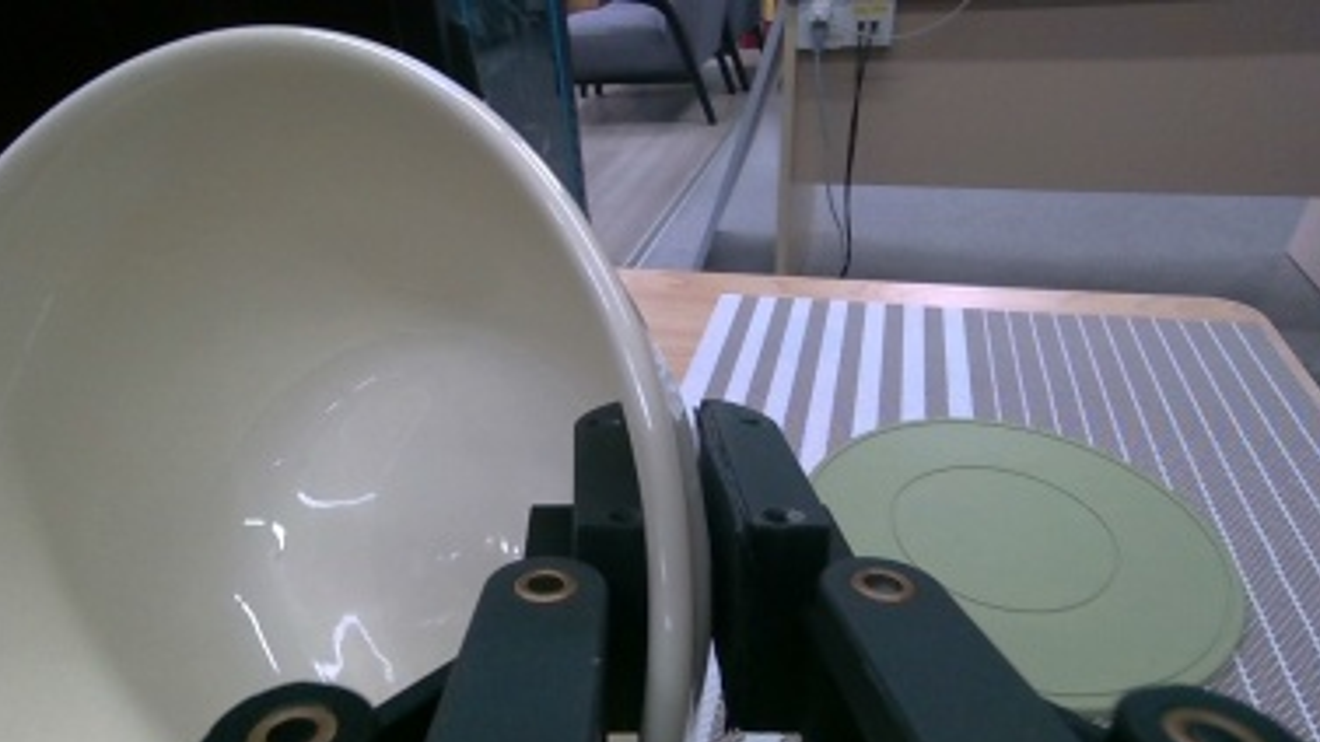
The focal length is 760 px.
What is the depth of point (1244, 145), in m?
1.343
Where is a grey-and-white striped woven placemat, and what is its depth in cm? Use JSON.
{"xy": [1174, 393], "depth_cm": 38.0}
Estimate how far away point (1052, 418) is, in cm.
37.3
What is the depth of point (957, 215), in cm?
227.0
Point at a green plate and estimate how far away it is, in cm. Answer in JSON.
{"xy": [1076, 558], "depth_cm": 29.4}
